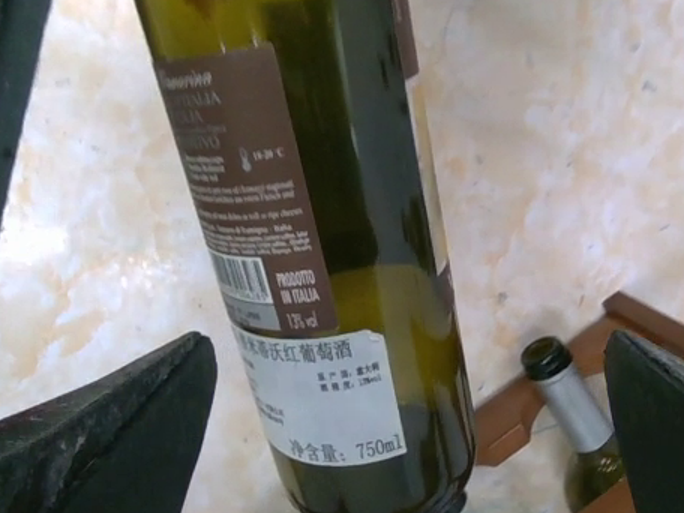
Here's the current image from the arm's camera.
1. How much farther away does the spot at pixel (539, 255) sit than the spot at pixel (668, 441)? Answer in a sentence.
The spot at pixel (539, 255) sits deeper in the scene than the spot at pixel (668, 441), by 27.7 centimeters.
2. How much farther away does the spot at pixel (416, 98) sit than the spot at pixel (141, 453)? Answer in a sentence.
The spot at pixel (416, 98) sits deeper in the scene than the spot at pixel (141, 453), by 7.2 centimeters.
3. Depth of the spot at pixel (207, 209) from the viewer? Answer in a sentence.
From the viewpoint of this photo, the spot at pixel (207, 209) is 18.8 centimeters away.
4. How far into the scene is the spot at pixel (342, 339), counting from the camera? Answer in a sentence.
The distance between the camera and the spot at pixel (342, 339) comes out to 18.6 centimeters.
5. Tell me the distance between the camera and the spot at pixel (216, 263). Answer in a sentence.
The depth of the spot at pixel (216, 263) is 19.8 centimeters.
